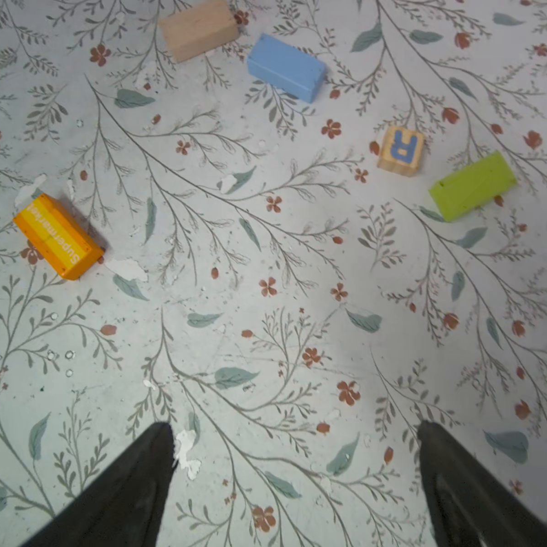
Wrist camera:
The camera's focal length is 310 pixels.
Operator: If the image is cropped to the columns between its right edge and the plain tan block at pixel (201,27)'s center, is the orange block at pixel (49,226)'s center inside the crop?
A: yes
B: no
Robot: B
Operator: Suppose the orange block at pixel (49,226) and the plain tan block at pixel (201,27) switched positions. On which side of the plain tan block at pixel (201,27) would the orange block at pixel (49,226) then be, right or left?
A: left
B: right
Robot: B
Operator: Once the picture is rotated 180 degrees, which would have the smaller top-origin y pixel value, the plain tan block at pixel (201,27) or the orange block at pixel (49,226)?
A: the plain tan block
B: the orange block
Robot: B
